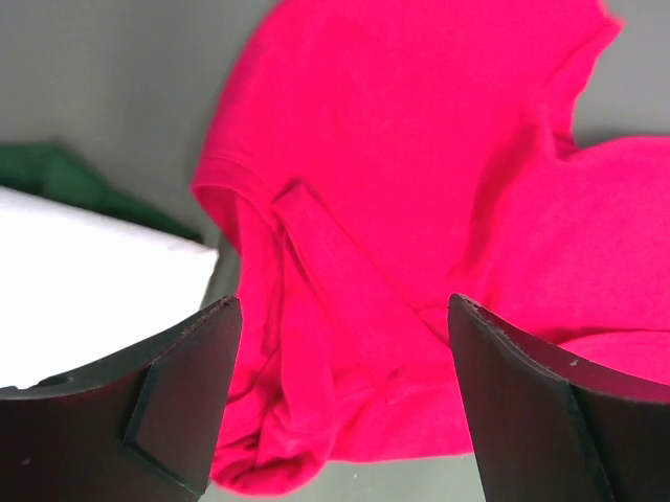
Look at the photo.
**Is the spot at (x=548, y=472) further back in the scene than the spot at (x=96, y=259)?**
No

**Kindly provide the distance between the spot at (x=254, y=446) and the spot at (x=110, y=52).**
24.2 cm

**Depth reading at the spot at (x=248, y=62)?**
22.9 cm

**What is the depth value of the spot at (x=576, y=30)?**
28.3 cm

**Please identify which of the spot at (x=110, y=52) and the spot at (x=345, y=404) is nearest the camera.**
The spot at (x=110, y=52)

